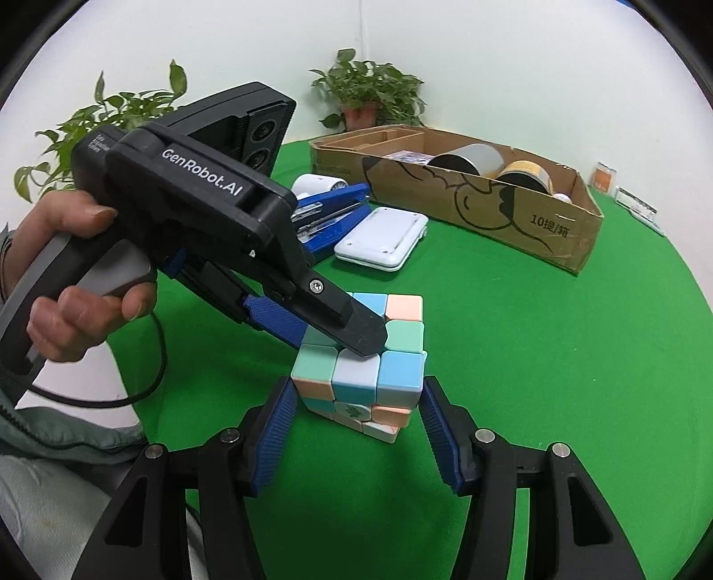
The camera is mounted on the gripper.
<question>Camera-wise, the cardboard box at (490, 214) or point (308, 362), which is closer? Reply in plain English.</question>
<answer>Between the cardboard box at (490, 214) and point (308, 362), the one closer to the camera is point (308, 362).</answer>
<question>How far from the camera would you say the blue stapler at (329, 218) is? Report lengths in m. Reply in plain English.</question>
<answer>Seen from the camera, the blue stapler at (329, 218) lies at a depth of 0.283 m.</answer>
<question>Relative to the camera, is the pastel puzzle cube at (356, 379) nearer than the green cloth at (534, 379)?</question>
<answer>Yes.</answer>
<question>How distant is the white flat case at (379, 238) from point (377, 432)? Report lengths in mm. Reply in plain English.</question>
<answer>The vector from point (377, 432) to the white flat case at (379, 238) has a length of 181 mm.</answer>
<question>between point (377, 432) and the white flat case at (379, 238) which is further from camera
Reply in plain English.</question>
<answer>As for point (377, 432) and the white flat case at (379, 238), the farther away is the white flat case at (379, 238).</answer>
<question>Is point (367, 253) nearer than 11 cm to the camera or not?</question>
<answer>No.</answer>
